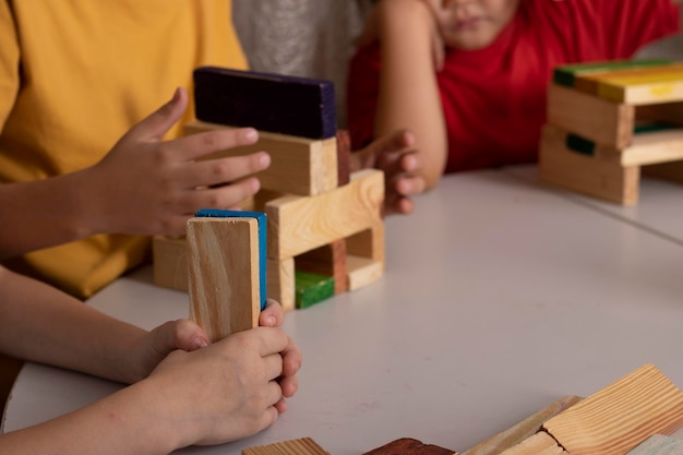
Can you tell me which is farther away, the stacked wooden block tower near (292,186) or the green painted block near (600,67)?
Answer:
the green painted block
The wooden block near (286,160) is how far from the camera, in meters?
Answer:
1.28m
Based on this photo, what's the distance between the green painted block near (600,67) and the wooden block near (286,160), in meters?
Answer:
0.51m
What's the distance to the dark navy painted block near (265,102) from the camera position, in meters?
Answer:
1.28m
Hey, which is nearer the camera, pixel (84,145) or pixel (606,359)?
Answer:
pixel (606,359)
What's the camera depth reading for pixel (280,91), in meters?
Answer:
1.26m
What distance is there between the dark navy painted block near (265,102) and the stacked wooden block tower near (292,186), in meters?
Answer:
0.07m
